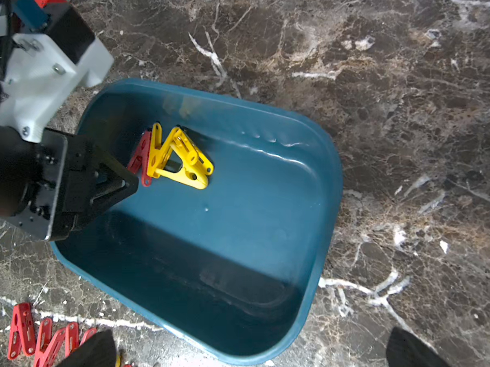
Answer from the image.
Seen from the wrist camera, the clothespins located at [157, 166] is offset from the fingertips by 96 millimeters to the left.
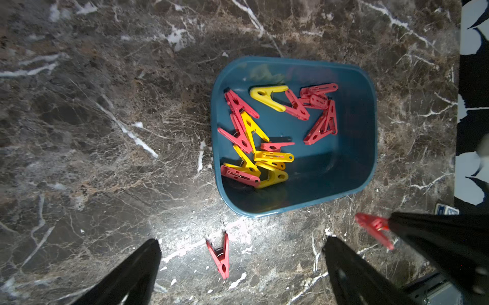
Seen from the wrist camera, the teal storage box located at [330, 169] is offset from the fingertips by 158 millimeters to the right.
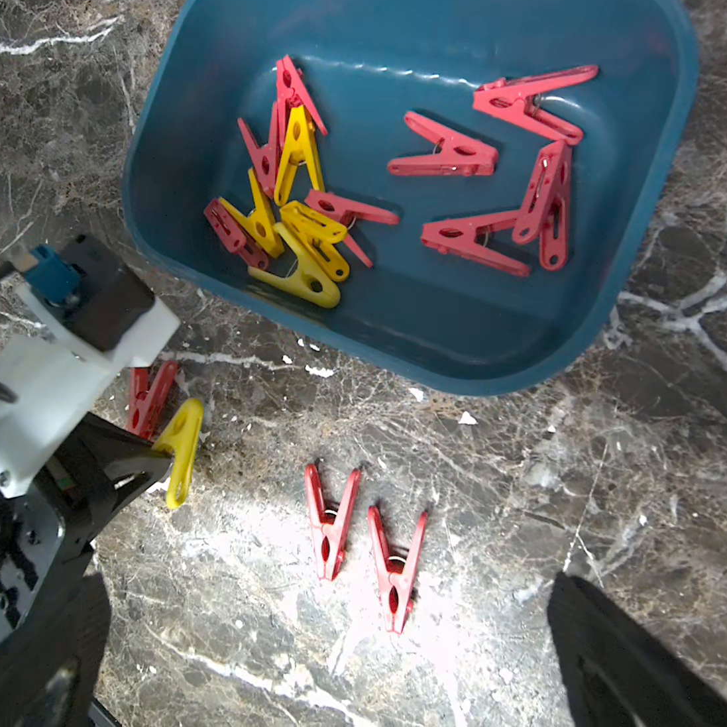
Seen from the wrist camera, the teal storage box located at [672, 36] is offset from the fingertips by 121 millimeters to the right.
